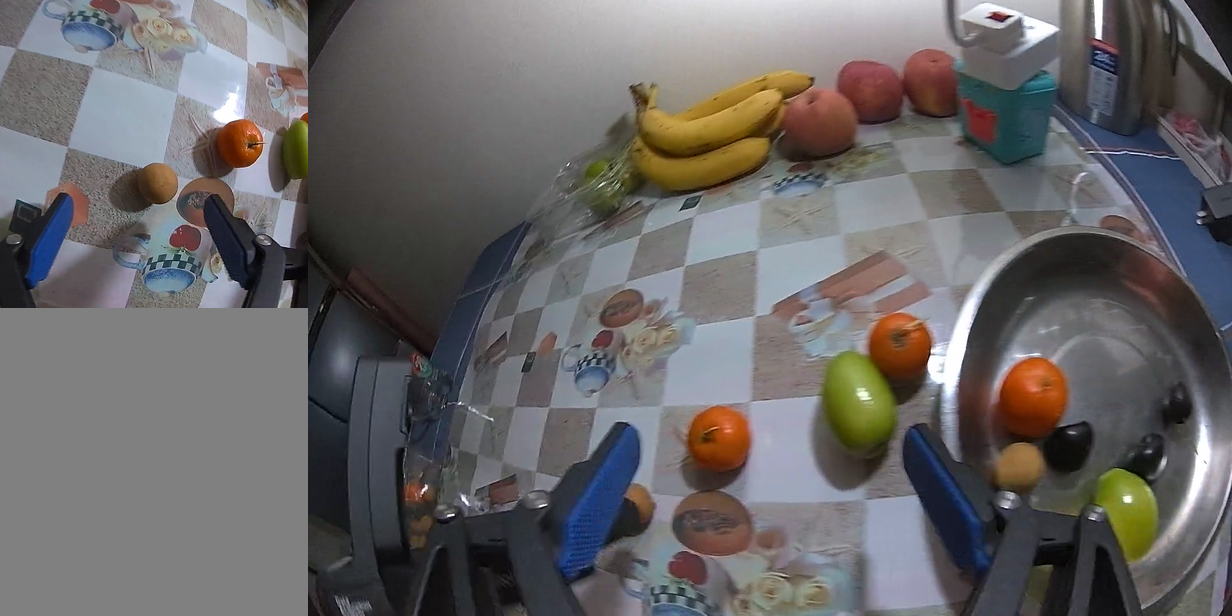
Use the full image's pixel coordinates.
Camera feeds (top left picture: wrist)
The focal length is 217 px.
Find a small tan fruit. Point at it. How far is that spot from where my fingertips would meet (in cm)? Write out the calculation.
Where the fingertips would meet: at (136, 194), depth ≈ 13.1 cm
Small tan fruit: at (156, 183), depth ≈ 12.7 cm
Forward = object depth - fingertip depth = 12.7 - 13.1 = -0.4 cm
Right of the fingertips ≈ 1.2 cm
Down from the fingertips ≈ -0.7 cm
Total distance = sqrt(forward^2 + right^2 + down^2) = sqrt((-0.4)^2 + 1.2^2 + (-0.7)^2) = 1.4 cm
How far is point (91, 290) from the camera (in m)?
0.126
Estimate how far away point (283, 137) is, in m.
0.182
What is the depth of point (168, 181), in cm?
13.0
